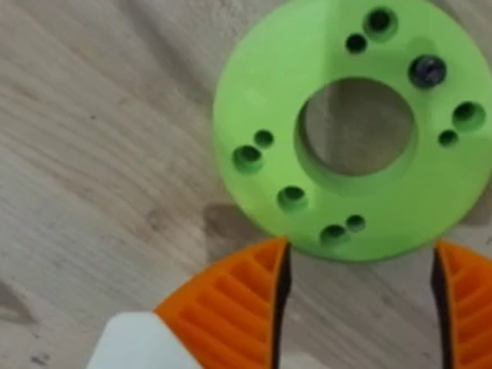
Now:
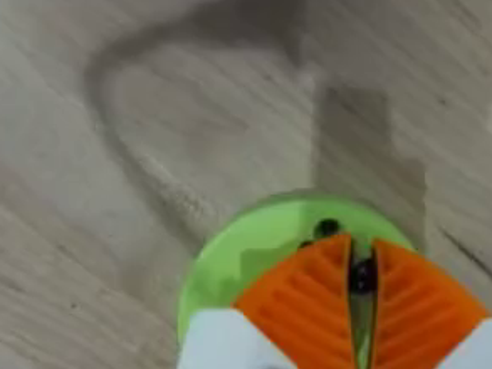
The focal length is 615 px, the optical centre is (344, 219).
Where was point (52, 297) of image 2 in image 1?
[70, 107]
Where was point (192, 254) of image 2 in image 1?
[220, 58]
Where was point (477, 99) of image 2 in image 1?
out of view
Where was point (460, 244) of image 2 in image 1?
out of view
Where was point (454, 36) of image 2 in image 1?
out of view
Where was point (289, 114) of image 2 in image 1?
out of view
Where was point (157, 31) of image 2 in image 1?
out of view
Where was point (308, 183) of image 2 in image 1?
out of view
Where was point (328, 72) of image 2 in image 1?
out of view
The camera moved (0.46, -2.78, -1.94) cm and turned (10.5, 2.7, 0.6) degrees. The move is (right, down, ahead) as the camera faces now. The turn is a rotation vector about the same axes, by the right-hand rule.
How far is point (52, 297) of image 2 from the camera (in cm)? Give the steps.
Match in image 1: (70, 107)
Lens distortion: small
Without the rotation = (70, 107) rotated by (-10.5, -2.7, -0.6) degrees = (39, 223)
Parallax in y = 223 - 297 = -74 px
Pixels from centre = 223 - 219 = 4 px
Depth = (focal length * move down - pixels from centre * move ahead) / parallax = (615 * (-2.78) - 4 * (-1.94)) / (-74) = (-1709.7 - (-7.76)) / (-74) = -1701.94 / (-74) = 23.0 cm
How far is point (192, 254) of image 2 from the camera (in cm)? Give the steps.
Match in image 1: (220, 58)
Lens distortion: small
Without the rotation = (220, 58) rotated by (-10.5, -2.7, -0.6) degrees = (193, 175)
Parallax in y = 175 - 254 = -79 px
Pixels from centre = 175 - 219 = -44 px
Depth = (focal length * move down - pixels from centre * move ahead) / parallax = (615 * (-2.78) - (-44) * (-1.94)) / (-79) = (-1709.7 - 85.36) / (-79) = -1795.06 / (-79) = 22.7 cm
